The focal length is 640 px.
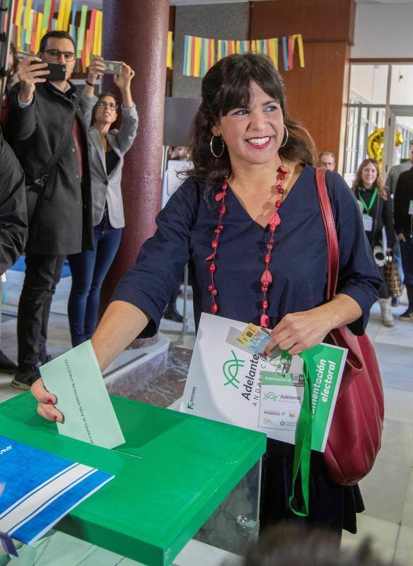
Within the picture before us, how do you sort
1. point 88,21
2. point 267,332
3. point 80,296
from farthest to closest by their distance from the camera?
1. point 88,21
2. point 80,296
3. point 267,332

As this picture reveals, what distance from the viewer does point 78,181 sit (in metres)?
3.39

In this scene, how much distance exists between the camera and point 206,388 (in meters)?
1.39

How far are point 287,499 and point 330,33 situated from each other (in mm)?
8288

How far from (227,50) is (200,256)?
771 cm

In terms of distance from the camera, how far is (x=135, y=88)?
13.0ft

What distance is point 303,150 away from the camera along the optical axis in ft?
5.09

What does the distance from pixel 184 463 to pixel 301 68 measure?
28.5ft

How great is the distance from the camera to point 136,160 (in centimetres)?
405

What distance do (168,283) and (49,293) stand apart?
2120 millimetres

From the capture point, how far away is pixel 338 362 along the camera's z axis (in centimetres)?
131

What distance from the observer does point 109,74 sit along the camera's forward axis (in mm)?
3885

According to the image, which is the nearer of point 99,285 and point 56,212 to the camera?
point 56,212

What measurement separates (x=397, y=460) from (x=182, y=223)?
201 cm

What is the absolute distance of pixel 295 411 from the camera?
135 centimetres

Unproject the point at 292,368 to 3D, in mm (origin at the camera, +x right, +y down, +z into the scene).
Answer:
(179, 179, 1338)

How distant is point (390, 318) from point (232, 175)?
15.2 feet

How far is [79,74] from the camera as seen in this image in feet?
33.3

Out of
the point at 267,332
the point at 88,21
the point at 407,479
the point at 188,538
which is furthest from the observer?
the point at 88,21

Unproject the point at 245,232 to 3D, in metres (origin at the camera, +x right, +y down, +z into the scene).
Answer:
(0.09, -0.12, 1.47)

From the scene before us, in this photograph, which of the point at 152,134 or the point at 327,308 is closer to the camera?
the point at 327,308

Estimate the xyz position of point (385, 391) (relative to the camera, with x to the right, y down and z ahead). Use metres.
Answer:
(1.09, 0.66, 3.91)
